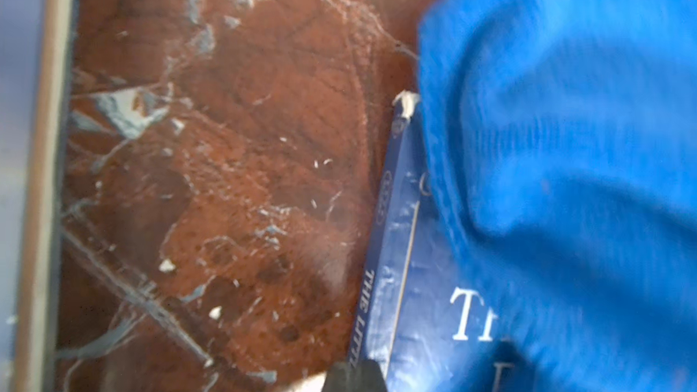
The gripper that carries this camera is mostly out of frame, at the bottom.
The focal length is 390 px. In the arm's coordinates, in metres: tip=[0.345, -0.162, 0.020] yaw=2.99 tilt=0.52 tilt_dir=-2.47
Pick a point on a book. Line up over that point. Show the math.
Book: pixel (424, 325)
Going straight down, the gripper lands at: (340, 354)
Error right in the image: about 0.021 m
Error up in the image: about 0.007 m
Image right, in the arm's axes = (cos(yaw), sin(yaw)) = (cos(2.99), sin(2.99)) = (-0.989, 0.151)
Image up, in the arm's axes = (-sin(yaw), cos(yaw)) = (-0.151, -0.989)
Move = error right * image right + error up * image up = 0.021 * (-0.989, 0.151) + 0.007 * (-0.151, -0.989) = (-0.022, -0.004) m
Target = tip + move = (0.345, -0.162) + (-0.022, -0.004) = (0.323, -0.166) m
Length of the move = sqrt((-0.022)^2 + (-0.004)^2) = 0.022 m
Lined up before the move (within 0.02 m)? 0.022 >= 0.02, so no
